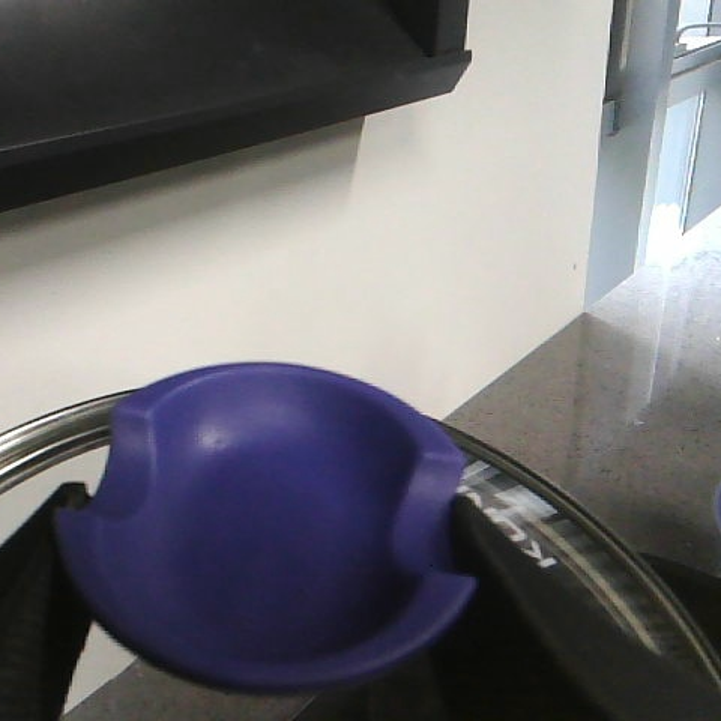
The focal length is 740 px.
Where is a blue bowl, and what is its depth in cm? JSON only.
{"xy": [259, 541], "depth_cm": 10.8}
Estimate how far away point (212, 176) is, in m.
0.410
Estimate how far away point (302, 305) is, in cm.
49.2
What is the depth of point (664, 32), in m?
1.481
